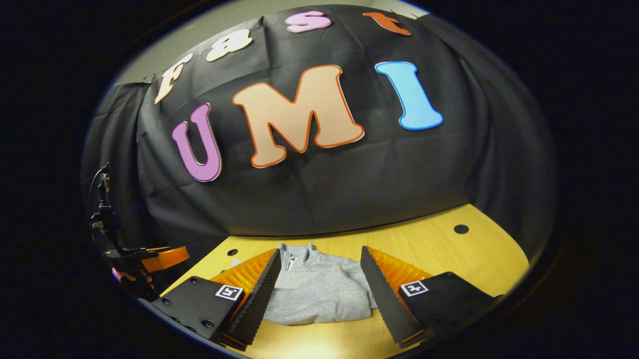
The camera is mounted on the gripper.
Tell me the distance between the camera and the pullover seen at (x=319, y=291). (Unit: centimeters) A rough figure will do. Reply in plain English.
28 cm, roughly.
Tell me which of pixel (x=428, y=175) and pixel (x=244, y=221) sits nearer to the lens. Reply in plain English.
It looks like pixel (x=428, y=175) is nearer.
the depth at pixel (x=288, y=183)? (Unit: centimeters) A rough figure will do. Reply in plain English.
The camera is 50 cm from pixel (x=288, y=183).
